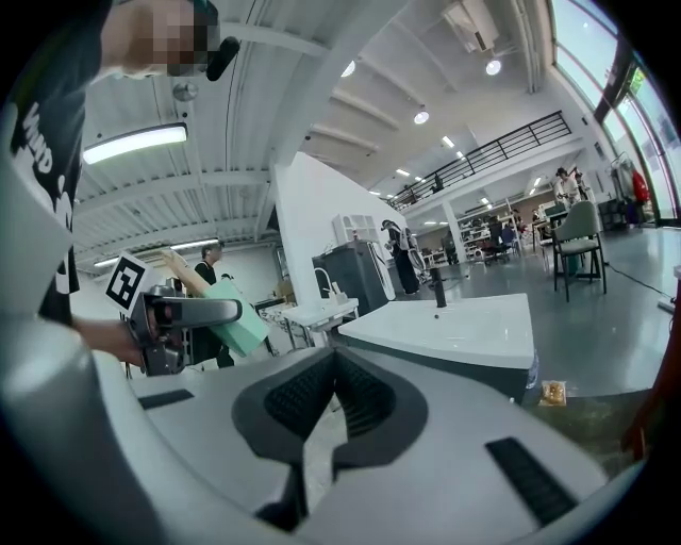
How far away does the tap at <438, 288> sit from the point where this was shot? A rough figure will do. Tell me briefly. 0.6 m from the camera.
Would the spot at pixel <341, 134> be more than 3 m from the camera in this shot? Yes
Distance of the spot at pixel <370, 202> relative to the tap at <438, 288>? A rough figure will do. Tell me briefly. It comes to 4.0 m.
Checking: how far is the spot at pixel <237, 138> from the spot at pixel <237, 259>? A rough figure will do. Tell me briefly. The distance is about 3.4 m.
